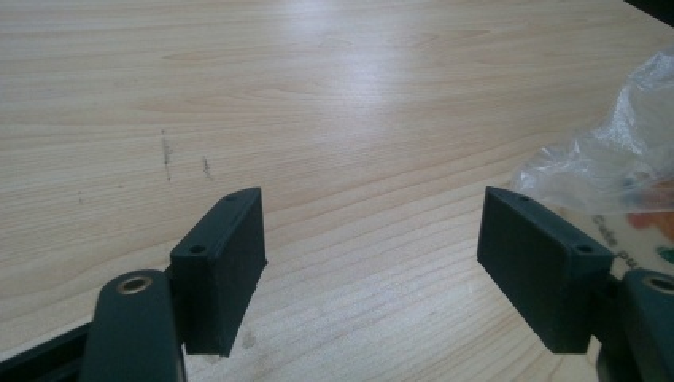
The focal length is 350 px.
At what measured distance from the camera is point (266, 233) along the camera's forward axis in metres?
0.183

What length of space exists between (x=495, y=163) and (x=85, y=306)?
0.824 ft

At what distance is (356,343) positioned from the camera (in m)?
0.155

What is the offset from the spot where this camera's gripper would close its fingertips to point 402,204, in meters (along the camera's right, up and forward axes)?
(0.030, -0.001, 0.095)

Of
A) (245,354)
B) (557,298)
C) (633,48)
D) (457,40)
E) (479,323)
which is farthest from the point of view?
(633,48)

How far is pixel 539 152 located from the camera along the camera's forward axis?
0.852 ft

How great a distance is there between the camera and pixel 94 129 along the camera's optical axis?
20.8cm

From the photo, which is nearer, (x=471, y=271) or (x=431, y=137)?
(x=471, y=271)

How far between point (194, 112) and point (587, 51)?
1.369 feet

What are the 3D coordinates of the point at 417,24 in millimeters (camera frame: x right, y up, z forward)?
(83, 173, 358)

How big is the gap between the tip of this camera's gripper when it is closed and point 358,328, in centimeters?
7.2

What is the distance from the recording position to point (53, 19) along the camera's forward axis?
0.269 m

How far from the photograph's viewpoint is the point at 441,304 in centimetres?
17.3

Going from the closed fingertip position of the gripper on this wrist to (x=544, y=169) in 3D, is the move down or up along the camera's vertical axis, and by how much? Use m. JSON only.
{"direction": "up", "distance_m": 0.020}

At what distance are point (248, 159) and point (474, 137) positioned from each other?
165mm

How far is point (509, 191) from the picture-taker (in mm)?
99

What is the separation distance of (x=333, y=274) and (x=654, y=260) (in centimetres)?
15.3

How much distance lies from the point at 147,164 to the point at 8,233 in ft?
0.222

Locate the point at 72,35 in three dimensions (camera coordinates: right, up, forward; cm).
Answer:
(-20.2, 11.8, 26.0)

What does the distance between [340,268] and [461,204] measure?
9.1 centimetres

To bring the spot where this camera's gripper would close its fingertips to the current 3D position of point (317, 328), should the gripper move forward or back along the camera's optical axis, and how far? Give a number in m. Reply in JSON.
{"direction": "forward", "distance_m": 0.043}

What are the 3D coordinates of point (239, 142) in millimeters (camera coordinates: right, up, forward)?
(-62, 31, 219)

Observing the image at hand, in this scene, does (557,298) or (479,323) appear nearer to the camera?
(557,298)

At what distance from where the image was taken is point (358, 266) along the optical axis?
17.9 centimetres

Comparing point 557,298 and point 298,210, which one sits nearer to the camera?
point 557,298

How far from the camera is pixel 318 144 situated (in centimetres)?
22.9

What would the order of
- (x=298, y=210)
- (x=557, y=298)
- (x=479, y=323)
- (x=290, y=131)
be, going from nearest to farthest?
(x=557, y=298) < (x=479, y=323) < (x=298, y=210) < (x=290, y=131)
